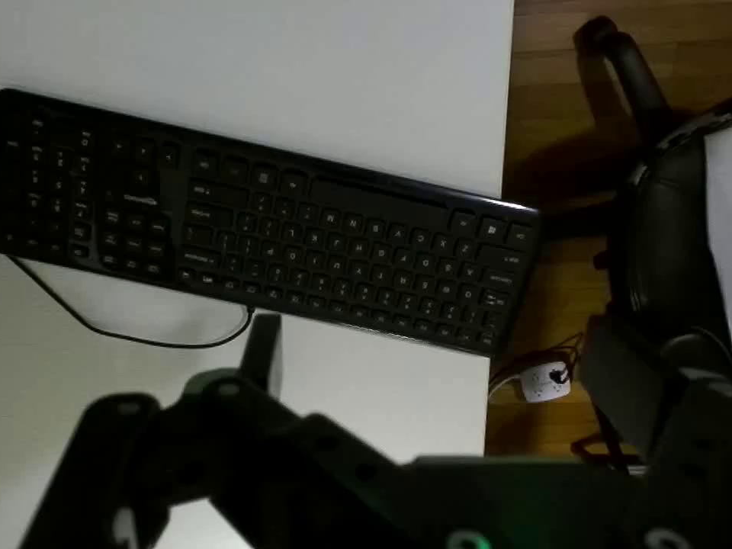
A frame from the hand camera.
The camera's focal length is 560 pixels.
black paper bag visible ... no
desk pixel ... (303, 69)
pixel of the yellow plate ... no yellow plate visible
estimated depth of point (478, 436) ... 56.4 cm
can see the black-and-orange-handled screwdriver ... no
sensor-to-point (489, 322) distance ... 49.5 cm
